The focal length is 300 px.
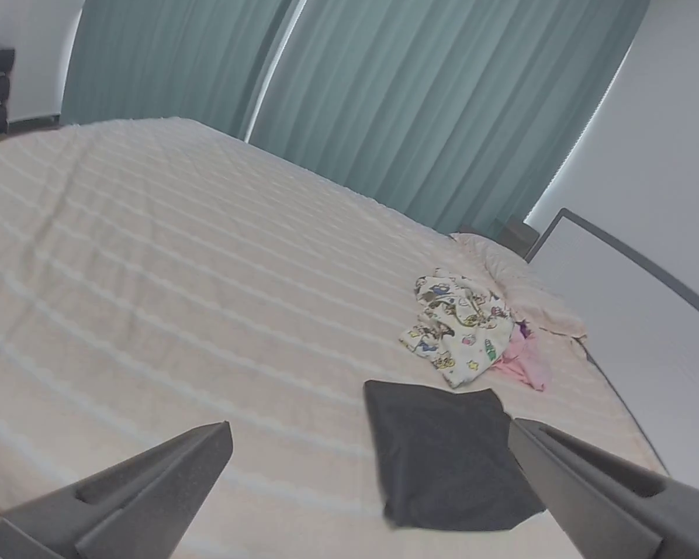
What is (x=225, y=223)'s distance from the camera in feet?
2.224

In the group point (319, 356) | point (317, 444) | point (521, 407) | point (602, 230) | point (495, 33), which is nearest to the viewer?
point (317, 444)

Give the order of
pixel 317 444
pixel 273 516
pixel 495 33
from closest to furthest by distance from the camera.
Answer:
pixel 273 516, pixel 317 444, pixel 495 33

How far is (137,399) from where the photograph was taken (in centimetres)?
28.6

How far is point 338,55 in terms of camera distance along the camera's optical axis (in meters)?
1.415

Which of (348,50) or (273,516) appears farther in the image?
(348,50)

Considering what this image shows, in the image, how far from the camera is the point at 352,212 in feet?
3.842

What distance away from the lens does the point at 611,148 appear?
1187 millimetres

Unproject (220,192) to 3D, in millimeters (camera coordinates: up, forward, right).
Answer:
(244, 803, -364)

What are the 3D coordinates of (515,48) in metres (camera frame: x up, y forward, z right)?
(1.299, 1.288, 0.906)

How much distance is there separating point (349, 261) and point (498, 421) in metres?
0.514

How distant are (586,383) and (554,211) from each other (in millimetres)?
1112

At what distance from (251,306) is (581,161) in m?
1.897

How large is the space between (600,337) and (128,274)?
1.438 m

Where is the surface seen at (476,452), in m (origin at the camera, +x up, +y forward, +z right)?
(-0.252, 0.382, 0.182)

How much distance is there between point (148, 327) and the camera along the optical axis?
36.8cm

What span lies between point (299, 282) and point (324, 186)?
0.791 metres

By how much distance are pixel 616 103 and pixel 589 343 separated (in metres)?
1.408

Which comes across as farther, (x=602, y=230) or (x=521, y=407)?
(x=602, y=230)

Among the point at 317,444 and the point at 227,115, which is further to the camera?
the point at 227,115

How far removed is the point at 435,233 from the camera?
1.439 metres

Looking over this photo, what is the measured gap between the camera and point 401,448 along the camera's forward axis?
343 millimetres

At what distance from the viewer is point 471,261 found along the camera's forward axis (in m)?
1.276
